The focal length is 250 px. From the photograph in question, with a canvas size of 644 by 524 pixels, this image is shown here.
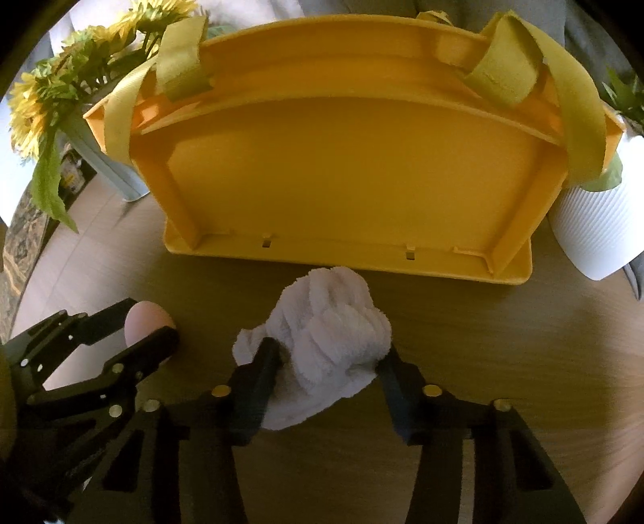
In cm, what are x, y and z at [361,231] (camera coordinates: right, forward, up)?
(2.1, 14.7, 2.8)

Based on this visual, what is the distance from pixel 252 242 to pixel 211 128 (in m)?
0.084

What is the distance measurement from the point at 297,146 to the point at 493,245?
129 millimetres

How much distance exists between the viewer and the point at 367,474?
0.098 m

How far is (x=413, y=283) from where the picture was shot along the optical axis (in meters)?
0.154

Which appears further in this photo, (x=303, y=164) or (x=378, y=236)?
(x=378, y=236)

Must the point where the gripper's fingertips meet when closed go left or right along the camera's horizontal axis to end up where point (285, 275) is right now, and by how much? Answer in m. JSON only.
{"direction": "left", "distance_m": 0.028}

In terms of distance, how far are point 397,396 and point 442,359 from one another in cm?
6.5

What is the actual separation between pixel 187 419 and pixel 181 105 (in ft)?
0.415

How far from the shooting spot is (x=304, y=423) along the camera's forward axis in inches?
4.58

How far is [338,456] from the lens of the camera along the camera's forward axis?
10.5cm

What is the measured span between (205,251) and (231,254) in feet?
0.076

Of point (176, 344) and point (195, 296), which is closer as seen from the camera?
point (176, 344)

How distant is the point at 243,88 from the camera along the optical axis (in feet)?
0.236

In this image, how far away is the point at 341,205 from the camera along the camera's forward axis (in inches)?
5.14

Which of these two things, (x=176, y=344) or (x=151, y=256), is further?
(x=151, y=256)

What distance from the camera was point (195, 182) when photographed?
12.6 cm

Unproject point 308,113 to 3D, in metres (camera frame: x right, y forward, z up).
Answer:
(-0.007, 0.084, 0.066)

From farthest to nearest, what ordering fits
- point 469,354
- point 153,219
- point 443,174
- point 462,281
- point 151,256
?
point 153,219 > point 151,256 > point 462,281 > point 469,354 > point 443,174

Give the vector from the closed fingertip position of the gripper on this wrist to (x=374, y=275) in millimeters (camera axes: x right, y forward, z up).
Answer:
(30, 29, 37)

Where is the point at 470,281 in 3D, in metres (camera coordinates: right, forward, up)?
(0.100, 0.151, -0.003)

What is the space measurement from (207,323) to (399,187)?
0.468ft

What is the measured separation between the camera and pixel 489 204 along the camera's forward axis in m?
0.107

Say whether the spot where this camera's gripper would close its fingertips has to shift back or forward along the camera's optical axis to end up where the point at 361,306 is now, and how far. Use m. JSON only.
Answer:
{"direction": "back", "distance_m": 0.022}

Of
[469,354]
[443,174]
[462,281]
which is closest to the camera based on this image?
[443,174]

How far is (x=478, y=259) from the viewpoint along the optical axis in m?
0.142

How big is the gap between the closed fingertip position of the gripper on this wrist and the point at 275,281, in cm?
5.9
